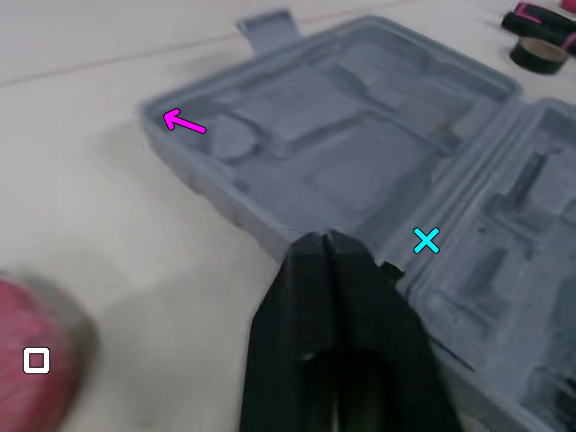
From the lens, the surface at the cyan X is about 14.1 centimeters away.
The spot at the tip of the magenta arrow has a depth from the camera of 16.5 centimeters.
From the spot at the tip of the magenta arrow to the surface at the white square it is 11.2 centimeters.
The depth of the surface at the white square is 9.2 centimeters.
